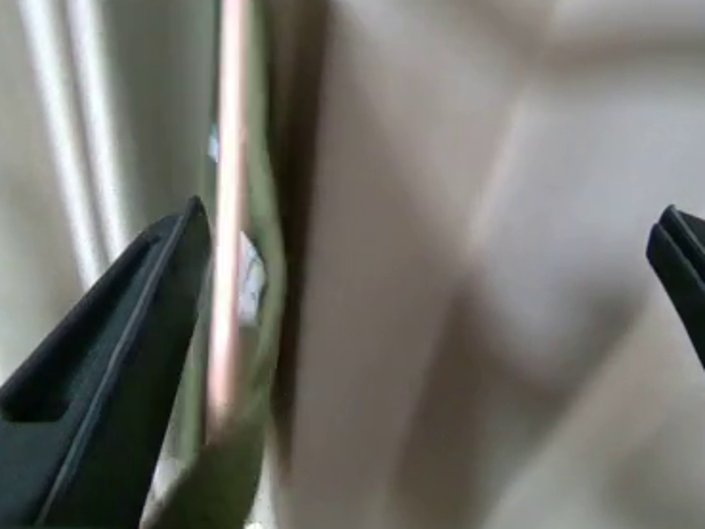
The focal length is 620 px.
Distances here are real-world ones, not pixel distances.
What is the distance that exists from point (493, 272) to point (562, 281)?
46mm

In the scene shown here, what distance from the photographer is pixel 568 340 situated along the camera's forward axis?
0.447 meters

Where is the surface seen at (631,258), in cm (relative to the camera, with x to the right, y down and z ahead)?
(17.4, -0.3, 37.9)

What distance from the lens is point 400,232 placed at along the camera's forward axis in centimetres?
43.3

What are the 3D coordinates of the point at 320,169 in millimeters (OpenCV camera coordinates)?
(-21, -63, 418)

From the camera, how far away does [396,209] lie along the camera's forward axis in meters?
0.420

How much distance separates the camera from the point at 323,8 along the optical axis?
340mm

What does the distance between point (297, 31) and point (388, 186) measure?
112mm

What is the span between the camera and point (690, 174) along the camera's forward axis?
1.094ft

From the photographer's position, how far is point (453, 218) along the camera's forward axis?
0.408 m

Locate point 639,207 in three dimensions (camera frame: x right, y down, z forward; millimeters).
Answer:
(167, -33, 353)

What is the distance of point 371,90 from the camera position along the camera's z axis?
366 millimetres

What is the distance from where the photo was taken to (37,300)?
0.592m

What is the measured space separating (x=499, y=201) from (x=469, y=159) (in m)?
0.034

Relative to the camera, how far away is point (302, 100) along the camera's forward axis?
38.7 cm
